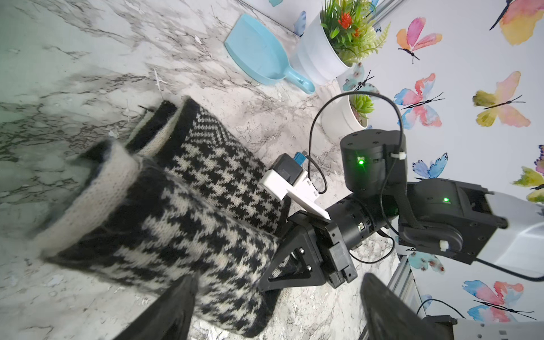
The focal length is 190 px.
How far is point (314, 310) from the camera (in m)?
0.316
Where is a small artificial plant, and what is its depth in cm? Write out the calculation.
Pixel: (346, 16)
Endpoints: (327, 37), (374, 15)
Apparent span = sqrt((374 - 327)^2 + (37 - 15)^2) = 52 px
True span: about 9.8 cm
Depth = focal length * true span / apparent span = 190 * 9.8 / 52 = 35.8 cm
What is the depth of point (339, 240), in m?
0.193
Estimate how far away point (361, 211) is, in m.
0.222
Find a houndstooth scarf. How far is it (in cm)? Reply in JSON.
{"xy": [155, 222], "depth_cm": 13.0}
